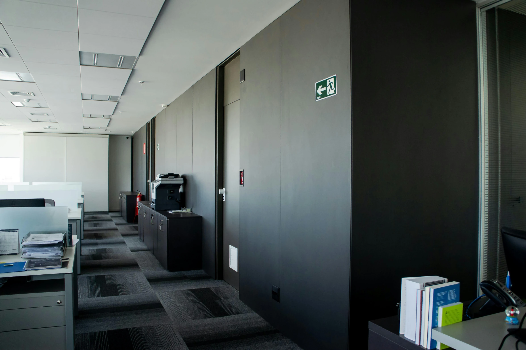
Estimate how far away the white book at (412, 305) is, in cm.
145.5
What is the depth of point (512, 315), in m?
1.407
